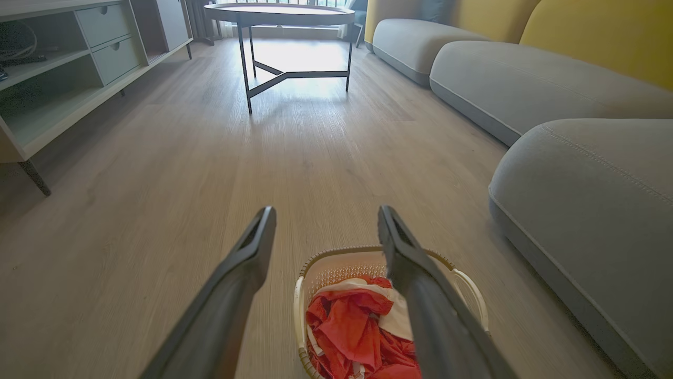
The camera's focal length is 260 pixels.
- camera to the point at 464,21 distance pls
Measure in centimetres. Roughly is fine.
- Maybe 206 centimetres.
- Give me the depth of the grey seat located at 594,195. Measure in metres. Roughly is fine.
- Roughly 0.46 metres from the viewpoint.
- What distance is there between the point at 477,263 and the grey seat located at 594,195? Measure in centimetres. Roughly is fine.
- Looks like 31 centimetres.
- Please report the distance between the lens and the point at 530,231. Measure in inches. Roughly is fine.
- That's 23 inches.
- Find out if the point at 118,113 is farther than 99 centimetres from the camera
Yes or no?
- Yes
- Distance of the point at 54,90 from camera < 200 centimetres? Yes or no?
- Yes
